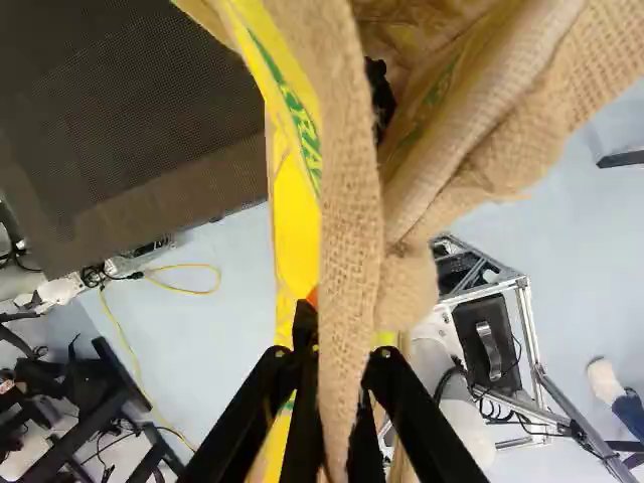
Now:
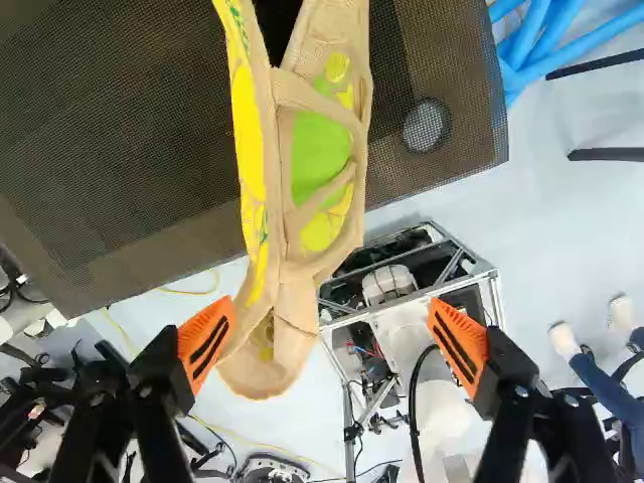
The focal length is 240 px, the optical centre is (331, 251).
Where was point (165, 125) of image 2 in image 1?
[162, 67]
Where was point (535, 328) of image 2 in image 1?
[571, 364]
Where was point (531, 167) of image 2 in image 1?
[558, 174]
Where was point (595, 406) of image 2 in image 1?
[640, 465]
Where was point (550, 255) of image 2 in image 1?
[586, 275]
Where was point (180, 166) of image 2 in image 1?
[172, 110]
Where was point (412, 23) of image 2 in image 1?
out of view
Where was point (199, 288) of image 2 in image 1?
[199, 285]
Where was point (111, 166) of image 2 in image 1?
[107, 110]
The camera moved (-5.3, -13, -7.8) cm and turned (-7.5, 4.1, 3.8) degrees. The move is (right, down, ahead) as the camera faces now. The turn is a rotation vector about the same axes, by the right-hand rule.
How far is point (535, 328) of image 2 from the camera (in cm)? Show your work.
Same point in image 1: (571, 364)
Lens distortion: too large to triangulate
Estimated depth ~ 143.1 cm
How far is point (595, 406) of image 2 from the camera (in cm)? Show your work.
Same point in image 1: (640, 465)
Lens distortion: too large to triangulate
Estimated depth ~ 166.6 cm
